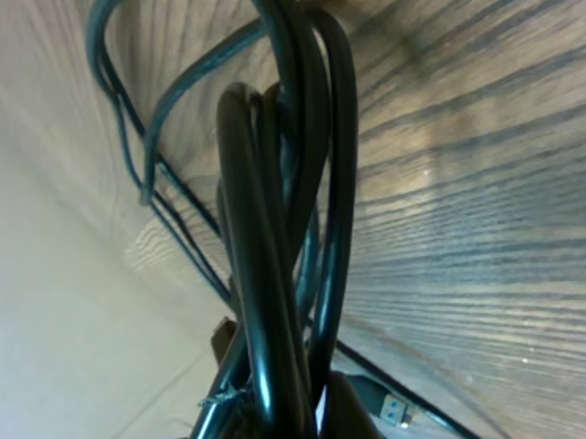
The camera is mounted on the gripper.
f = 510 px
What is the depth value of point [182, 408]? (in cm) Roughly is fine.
90 centimetres
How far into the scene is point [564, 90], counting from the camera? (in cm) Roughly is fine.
8 centimetres
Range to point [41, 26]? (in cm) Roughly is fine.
27 centimetres
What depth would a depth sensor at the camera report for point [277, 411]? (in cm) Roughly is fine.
8 centimetres
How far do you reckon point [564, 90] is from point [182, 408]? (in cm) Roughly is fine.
92 centimetres
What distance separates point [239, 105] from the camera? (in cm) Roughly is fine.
9 centimetres
